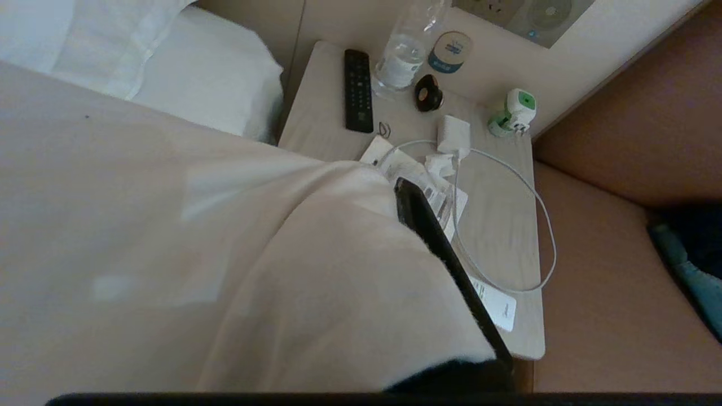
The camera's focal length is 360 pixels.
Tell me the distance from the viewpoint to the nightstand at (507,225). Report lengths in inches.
24.1 inches.

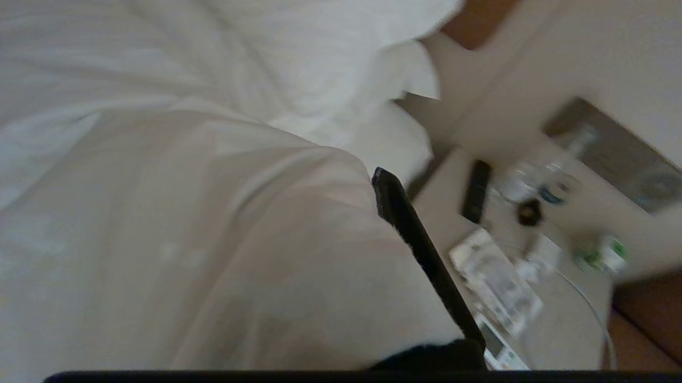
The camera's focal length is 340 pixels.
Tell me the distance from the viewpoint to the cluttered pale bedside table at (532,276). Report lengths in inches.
26.5 inches.

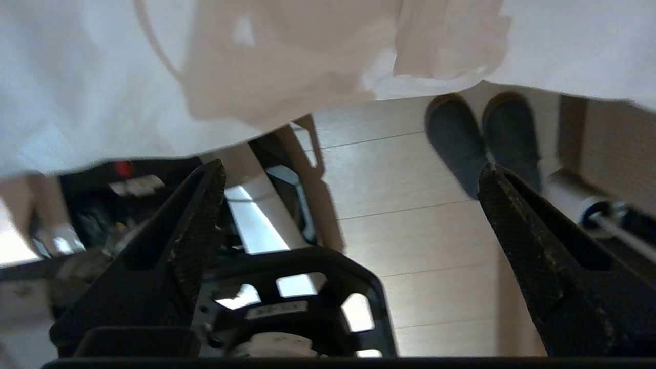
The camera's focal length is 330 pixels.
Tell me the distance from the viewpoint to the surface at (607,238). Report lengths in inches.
28.3 inches.

